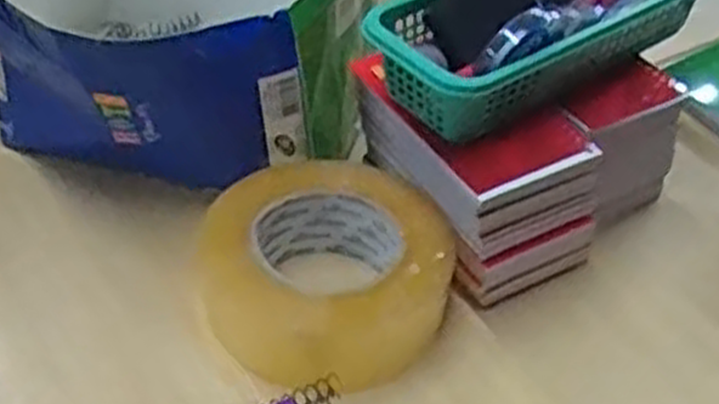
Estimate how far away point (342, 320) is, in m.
0.487
